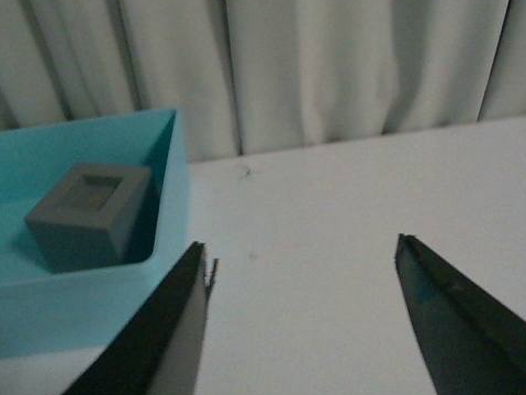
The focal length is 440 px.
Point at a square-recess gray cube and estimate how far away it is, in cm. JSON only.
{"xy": [82, 222], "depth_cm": 39.4}
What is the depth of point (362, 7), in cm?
48.6
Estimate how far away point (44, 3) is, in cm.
44.9
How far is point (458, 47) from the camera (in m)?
0.519
